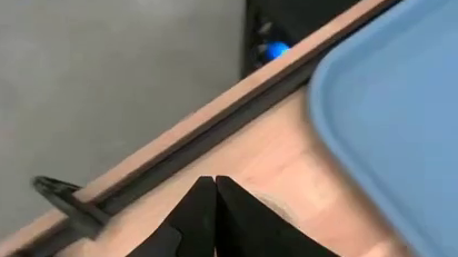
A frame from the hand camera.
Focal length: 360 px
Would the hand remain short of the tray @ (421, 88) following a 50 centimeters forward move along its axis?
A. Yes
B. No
B
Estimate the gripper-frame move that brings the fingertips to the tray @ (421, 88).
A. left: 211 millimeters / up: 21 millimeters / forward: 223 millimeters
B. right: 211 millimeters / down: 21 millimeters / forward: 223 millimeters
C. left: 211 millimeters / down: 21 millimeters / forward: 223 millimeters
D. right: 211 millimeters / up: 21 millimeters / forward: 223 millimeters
B
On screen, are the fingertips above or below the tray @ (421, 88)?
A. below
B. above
A
